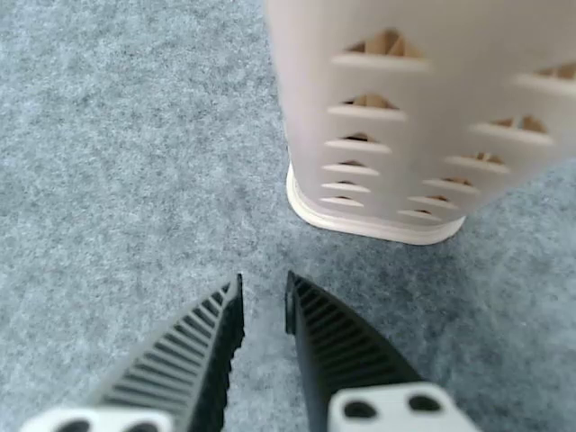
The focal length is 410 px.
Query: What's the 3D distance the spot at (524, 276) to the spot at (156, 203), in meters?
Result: About 0.135m, straight-line.
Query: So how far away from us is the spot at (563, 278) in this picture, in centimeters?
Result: Estimated at 14.4cm.
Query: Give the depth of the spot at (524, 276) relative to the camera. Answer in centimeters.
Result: Maybe 14.5cm.
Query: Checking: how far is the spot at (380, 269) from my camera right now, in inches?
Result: Looks like 5.8in.
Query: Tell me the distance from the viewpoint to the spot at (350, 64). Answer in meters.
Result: Close to 0.061m.
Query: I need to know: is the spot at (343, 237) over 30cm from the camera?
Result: nope
